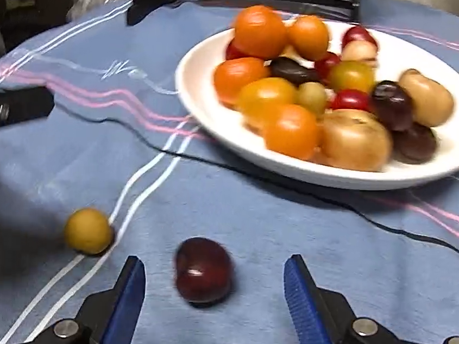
Suppose the picture is reflected across a vertical line. Would the dark red fruit @ (203, 266) then sit to the left or right of the dark brown round fruit @ (415, 144)?

Right.

Would pushing the dark red fruit @ (203, 266) away from the dark brown round fruit @ (415, 144) send it rightward in this image?

No.

